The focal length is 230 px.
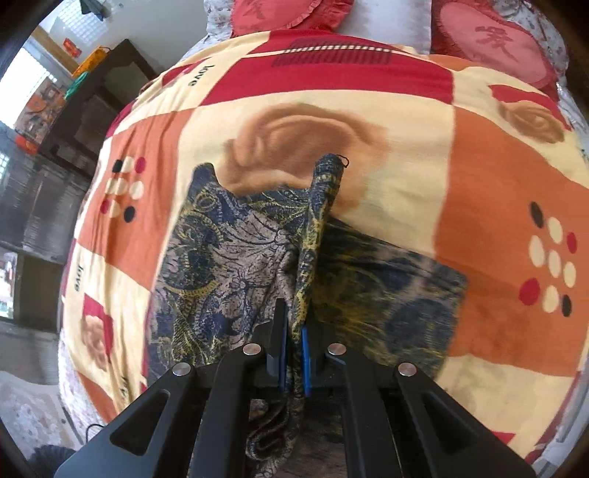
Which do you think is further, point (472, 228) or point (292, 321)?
point (472, 228)

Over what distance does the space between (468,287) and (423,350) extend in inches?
2.40

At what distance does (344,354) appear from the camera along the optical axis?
73mm

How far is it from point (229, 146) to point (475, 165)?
0.231 meters

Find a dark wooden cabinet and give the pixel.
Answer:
(92,110)

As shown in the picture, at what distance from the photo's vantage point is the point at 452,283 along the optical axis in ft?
0.464

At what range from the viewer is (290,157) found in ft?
0.577

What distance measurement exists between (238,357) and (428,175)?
0.170m

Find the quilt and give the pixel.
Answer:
(497, 221)

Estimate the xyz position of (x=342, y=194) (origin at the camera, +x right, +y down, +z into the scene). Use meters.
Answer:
(0.034, -0.039, 0.163)

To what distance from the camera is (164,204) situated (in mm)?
252

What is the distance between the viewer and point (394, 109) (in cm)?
15.3

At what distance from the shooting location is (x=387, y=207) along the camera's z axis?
5.98 inches

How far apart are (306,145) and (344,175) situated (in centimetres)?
4.1

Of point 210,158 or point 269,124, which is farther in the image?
point 210,158

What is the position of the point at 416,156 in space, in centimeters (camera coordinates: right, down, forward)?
(9.2, -7.0, 14.6)

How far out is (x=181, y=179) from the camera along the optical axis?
23.8 centimetres

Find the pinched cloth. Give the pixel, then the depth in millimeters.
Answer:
(306, 265), 107 millimeters

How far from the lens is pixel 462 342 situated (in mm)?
136

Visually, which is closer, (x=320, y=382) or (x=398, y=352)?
(x=320, y=382)
